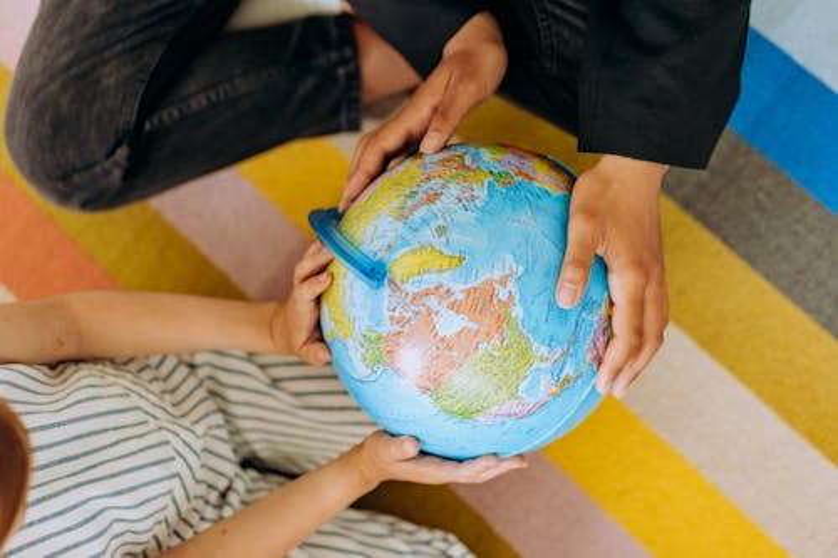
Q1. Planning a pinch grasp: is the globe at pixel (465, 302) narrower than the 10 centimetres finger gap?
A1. no

